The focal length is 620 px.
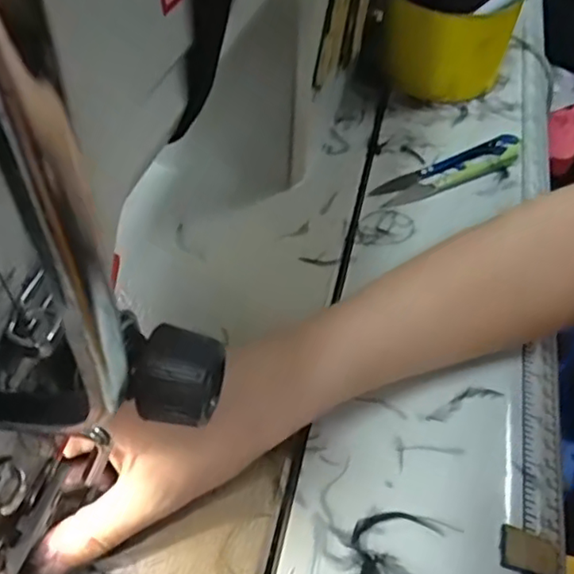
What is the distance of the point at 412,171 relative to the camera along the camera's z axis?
39.9 centimetres

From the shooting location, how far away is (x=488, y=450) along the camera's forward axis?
265mm

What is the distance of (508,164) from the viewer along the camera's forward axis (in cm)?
40.5

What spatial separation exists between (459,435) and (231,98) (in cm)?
21.1

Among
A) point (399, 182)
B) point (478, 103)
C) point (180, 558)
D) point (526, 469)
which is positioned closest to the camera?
point (180, 558)

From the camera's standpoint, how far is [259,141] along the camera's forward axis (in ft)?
1.190

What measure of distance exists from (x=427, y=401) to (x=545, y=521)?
0.228 feet

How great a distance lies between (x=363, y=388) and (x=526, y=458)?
0.080m

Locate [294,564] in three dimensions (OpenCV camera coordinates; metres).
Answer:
(0.003, 0.107, 0.226)

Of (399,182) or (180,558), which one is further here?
(399,182)

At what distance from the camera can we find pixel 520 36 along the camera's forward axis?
0.518 meters

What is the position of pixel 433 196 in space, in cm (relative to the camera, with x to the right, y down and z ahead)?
(8.5, -5.1, 38.0)

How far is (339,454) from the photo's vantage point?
0.847ft

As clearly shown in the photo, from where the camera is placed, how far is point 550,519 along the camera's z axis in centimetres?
25.6

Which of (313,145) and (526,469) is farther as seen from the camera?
(313,145)

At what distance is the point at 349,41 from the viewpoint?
1.252 feet

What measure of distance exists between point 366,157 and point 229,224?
10.6 centimetres

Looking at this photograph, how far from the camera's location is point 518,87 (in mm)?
470

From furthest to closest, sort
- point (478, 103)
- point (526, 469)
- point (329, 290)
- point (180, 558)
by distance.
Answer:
point (478, 103), point (329, 290), point (526, 469), point (180, 558)

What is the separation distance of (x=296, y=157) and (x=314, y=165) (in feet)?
0.066

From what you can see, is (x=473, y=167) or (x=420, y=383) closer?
(x=420, y=383)

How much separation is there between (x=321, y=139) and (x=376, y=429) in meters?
0.211

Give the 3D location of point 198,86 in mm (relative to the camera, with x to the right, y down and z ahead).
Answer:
(-24, -53, 176)
